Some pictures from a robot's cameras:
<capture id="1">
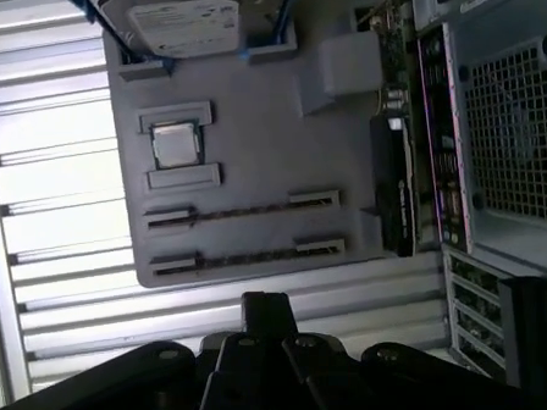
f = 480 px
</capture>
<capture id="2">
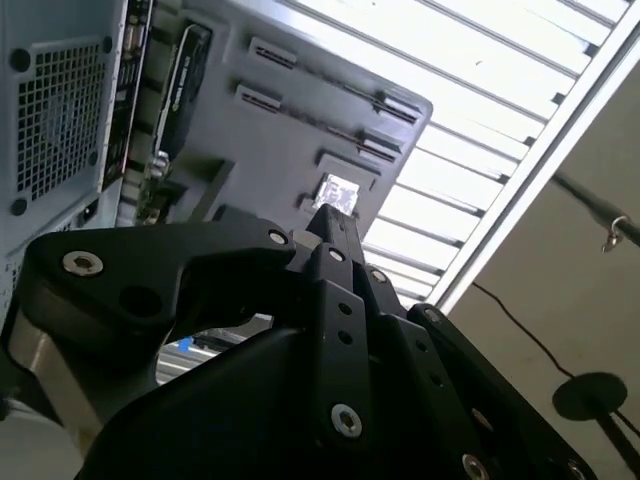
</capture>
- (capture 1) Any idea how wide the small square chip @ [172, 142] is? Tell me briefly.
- Edge to edge, the small square chip @ [172, 142] spans 0.035 meters.
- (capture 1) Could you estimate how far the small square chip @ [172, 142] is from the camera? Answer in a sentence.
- From the look of it, the small square chip @ [172, 142] is 0.361 meters from the camera.
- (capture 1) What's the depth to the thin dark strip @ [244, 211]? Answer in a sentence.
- The camera sees the thin dark strip @ [244, 211] at a depth of 0.372 meters.
